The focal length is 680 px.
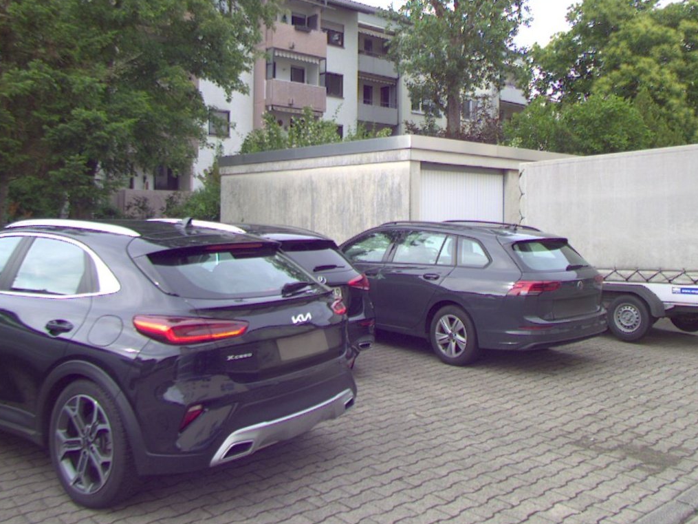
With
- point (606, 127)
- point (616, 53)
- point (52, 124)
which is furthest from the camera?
point (616, 53)

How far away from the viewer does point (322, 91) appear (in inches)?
1344

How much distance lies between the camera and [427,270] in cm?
769

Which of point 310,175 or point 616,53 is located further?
point 616,53

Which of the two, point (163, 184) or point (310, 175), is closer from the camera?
point (310, 175)

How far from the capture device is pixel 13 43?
39.0 ft

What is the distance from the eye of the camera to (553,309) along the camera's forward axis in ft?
22.8

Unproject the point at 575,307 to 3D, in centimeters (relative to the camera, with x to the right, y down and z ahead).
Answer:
(234, 44, 713)

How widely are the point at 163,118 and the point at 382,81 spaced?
1047 inches

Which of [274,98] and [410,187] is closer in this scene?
[410,187]

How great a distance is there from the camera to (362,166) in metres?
11.6

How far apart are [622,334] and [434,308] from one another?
3006 mm

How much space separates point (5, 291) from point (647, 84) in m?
31.4

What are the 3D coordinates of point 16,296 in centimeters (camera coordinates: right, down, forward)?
(-200, 20, 410)

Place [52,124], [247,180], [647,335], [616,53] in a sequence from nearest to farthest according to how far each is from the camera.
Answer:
[647,335] → [52,124] → [247,180] → [616,53]

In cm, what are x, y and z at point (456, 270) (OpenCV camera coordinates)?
(116, 9, 738)

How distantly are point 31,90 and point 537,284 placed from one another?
10227 millimetres

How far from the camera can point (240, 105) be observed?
107 ft

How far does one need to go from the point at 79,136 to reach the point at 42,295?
8347 millimetres

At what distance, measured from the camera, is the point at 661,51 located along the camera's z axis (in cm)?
3128

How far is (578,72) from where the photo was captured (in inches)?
1442

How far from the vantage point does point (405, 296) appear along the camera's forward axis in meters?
7.90

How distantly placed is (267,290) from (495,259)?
3.58m
